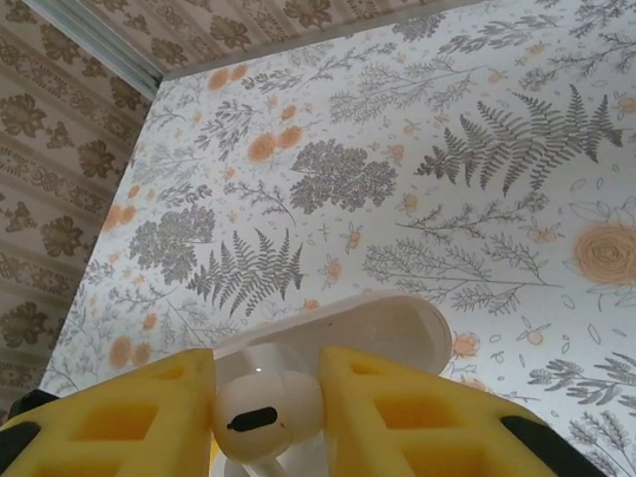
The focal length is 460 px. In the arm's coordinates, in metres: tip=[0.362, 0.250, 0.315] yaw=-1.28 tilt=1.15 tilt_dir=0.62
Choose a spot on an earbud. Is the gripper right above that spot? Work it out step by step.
Earbud: pixel (264, 412)
Where the gripper would land: (267, 368)
Gap right in the picture ~ 0.002 m
Gap up in the picture ~ -0.009 m
Picture right, in the arm's axes = (cos(yaw), sin(yaw)) = (cos(-1.28), sin(-1.28)) = (0.287, -0.958)
Picture up, in the arm's axes = (-sin(yaw), cos(yaw)) = (0.958, 0.287)
Move = gap right * picture right + gap up * picture up = 0.002 * (0.287, -0.958) + (-0.009) * (0.958, 0.287) = (-0.008, -0.004) m
New position = tip + move = (0.362, 0.250) + (-0.008, -0.004) = (0.354, 0.246) m
Distance to move = sqrt((-0.008)**2 + (-0.004)**2) = 0.009 m
Lined up (within 0.02 m)? 0.009 < 0.02, so yes
